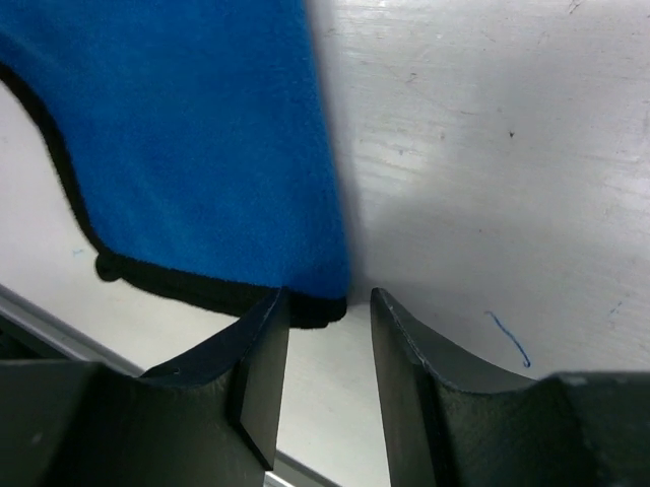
In this image, is the spot at 43,84 over 0.1 metres away from the camera? yes
Report the depth value at the blue towel at 203,132. Use m. Just the number. 0.159
Estimate the camera's range to the spot at 486,125. Use m. Just the number. 0.111
